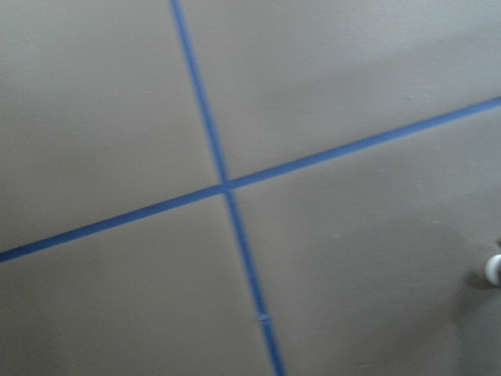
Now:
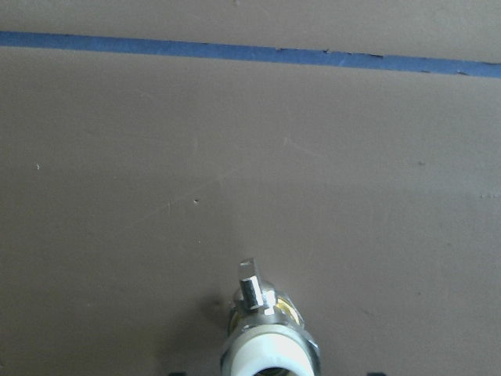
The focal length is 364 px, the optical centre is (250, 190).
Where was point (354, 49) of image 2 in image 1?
[487, 98]
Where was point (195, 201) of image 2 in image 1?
[435, 221]
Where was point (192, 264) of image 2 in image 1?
[450, 258]
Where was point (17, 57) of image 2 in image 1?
[295, 176]
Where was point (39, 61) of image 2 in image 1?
[309, 173]
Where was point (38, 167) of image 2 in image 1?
[337, 236]
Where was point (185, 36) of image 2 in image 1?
[387, 127]
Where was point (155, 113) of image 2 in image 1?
[390, 178]
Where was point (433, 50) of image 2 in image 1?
out of view
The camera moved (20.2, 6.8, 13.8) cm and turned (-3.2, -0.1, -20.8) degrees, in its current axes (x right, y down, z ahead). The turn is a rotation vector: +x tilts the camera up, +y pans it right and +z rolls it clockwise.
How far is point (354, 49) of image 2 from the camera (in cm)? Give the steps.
In image 1: (487, 98)
Lens distortion: small
With the camera's turn undone = (487, 98) rotated by (3.2, 0.1, 20.8) degrees = (511, 168)
Shift in x = 511 − 354 = 157 px
Pixels from centre = 511 − 250 = 261 px
Depth = (focal length × move right − pixels from centre × move ahead) ÷ shift = (364 × 20.2 − 261 × 13.8) ÷ 157 = (7352.8 − 3601.8) ÷ 157 = 3751 ÷ 157 = 23.9 cm
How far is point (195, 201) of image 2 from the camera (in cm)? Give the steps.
In image 1: (435, 221)
Lens distortion: small
With the camera's turn undone = (435, 221) rotated by (3.2, 0.1, 20.8) degrees = (415, 264)
Shift in x = 415 − 195 = 220 px
Pixels from centre = 415 − 250 = 165 px
Depth = (focal length × move right − pixels from centre × move ahead) ÷ shift = (364 × 20.2 − 165 × 13.8) ÷ 220 = (7352.8 − 2277) ÷ 220 = 5075.8 ÷ 220 = 23.1 cm
